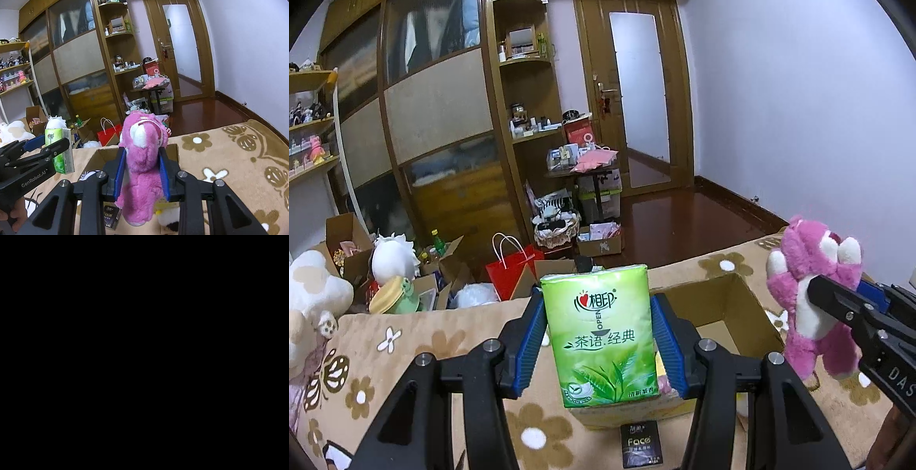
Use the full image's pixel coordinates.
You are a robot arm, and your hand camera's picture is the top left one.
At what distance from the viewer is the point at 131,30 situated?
1.263 meters

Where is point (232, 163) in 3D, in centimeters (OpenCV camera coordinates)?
(27.0, 14.0, 29.6)

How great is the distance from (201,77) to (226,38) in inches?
31.70

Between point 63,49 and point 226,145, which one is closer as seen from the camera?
point 226,145

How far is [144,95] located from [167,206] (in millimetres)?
1512

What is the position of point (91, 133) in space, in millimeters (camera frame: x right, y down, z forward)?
(-614, 182, 1354)

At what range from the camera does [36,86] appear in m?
1.213

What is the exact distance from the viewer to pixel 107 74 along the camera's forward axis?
127.0cm

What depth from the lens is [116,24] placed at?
1.197m

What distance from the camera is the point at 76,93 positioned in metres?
1.444

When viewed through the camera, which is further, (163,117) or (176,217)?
(163,117)

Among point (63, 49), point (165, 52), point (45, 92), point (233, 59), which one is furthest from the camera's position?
point (165, 52)

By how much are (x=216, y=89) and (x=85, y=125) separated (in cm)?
212.3

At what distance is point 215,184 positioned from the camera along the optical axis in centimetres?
6.4

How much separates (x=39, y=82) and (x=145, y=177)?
1984mm

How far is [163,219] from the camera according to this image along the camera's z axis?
0.199 m

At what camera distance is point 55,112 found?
5.220ft

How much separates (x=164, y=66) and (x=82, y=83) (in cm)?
119.9

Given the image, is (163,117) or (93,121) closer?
(163,117)

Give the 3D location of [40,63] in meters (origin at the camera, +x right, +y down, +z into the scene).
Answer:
(-1.419, -0.748, 1.163)

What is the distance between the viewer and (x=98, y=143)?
3.570 ft

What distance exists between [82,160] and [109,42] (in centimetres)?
126.6

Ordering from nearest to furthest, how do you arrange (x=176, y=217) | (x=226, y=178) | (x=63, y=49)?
(x=176, y=217) → (x=226, y=178) → (x=63, y=49)
